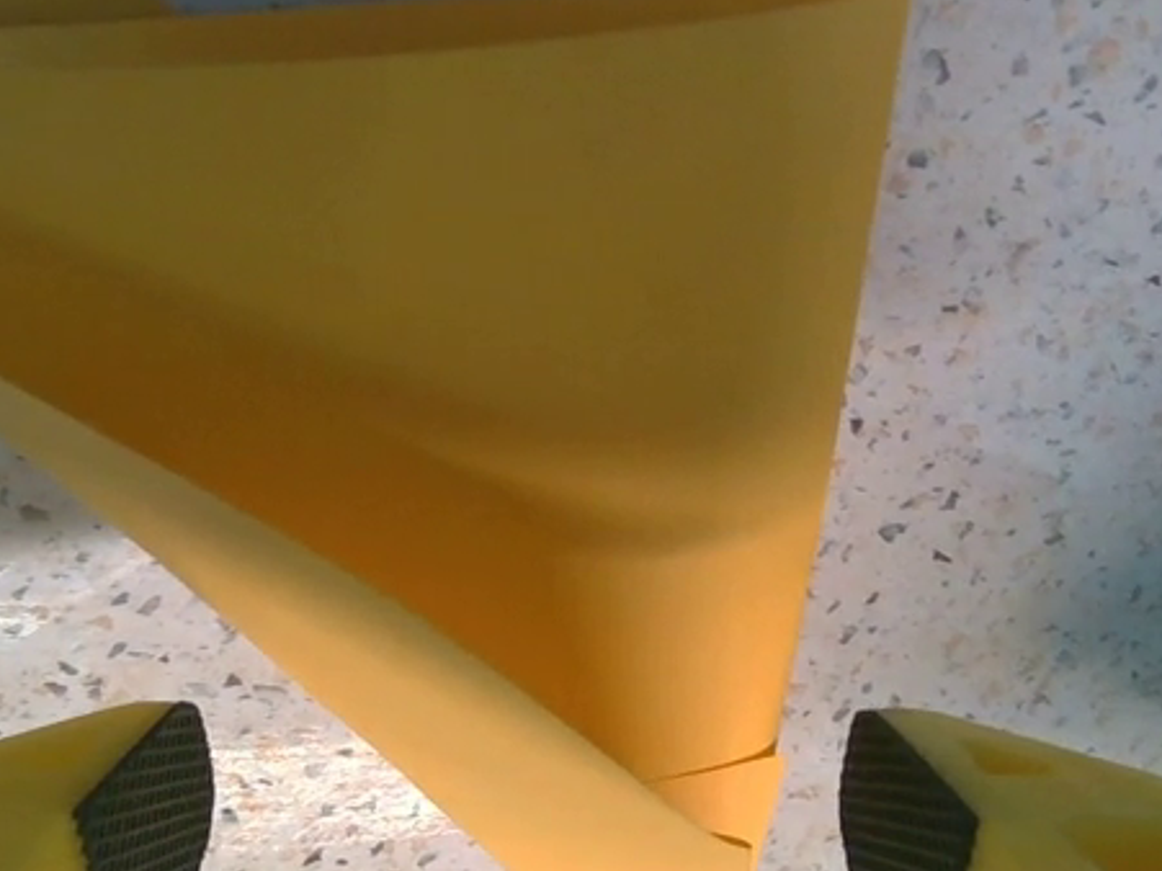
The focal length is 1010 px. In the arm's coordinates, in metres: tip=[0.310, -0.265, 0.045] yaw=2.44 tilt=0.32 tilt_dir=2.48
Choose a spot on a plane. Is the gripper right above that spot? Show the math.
Plane: at (459, 284)
Where the gripper would land: (458, 600)
Offset right in the picture ≈ 0.003 m
Offset up in the picture ≈ 0.037 m
Picture right, in the arm's axes = (cos(yaw), sin(yaw)) = (cos(2.44), sin(2.44)) = (-0.764, 0.645)
Picture up, in the arm's axes = (-sin(yaw), cos(yaw)) = (-0.645, -0.764)
Move = offset right × picture right + offset up × picture up = 0.003 × (-0.764, 0.645) + 0.037 × (-0.645, -0.764) = (-0.026, -0.026) m
Goal = tip + move = (0.310, -0.265) + (-0.026, -0.026) = (0.284, -0.291) m
Length of the move = √((-0.026)² + (-0.026)²) = 0.037 m
Lined up (within 0.02 m)? 0.037 ≥ 0.02, so no
